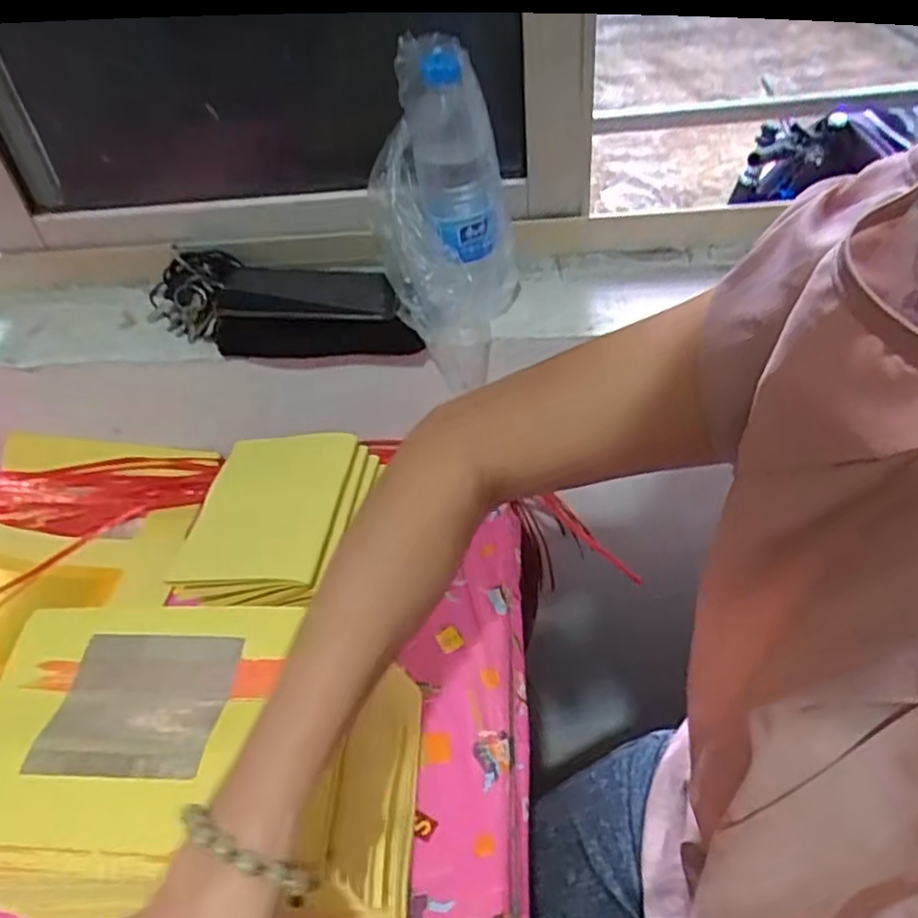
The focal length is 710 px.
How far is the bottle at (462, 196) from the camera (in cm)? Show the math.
Edge pixels: (435, 39), (488, 320)
True span: about 24.7 cm
Span in the image = sqrt((488 - 435)^2 + (320 - 39)^2) = 286 px
Depth = focal length * true span / span in the image = 710 * 24.7 / 286 = 61.3 cm
